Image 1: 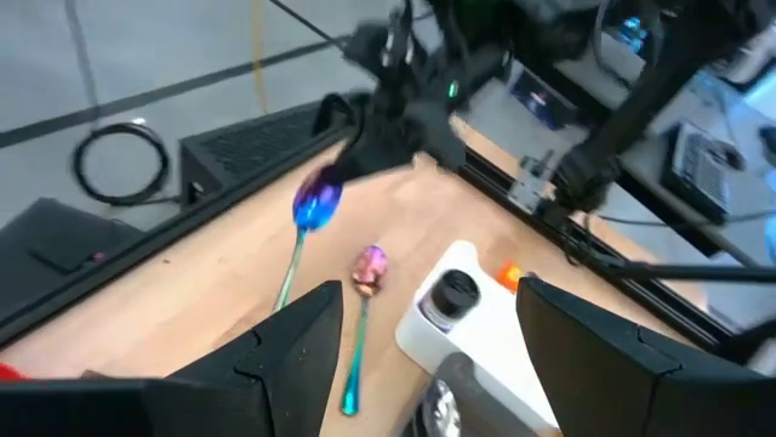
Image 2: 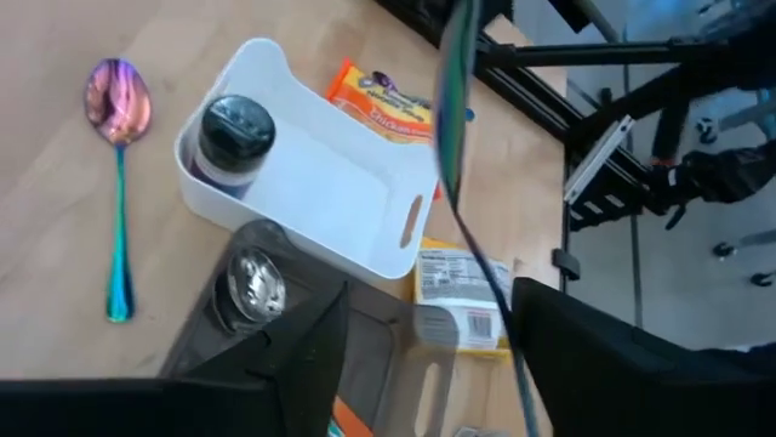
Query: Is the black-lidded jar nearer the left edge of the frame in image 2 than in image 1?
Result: Yes
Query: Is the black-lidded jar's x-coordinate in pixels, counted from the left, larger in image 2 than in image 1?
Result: No
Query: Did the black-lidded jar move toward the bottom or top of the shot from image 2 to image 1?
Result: Bottom
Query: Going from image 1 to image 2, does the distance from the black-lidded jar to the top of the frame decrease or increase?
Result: Decrease
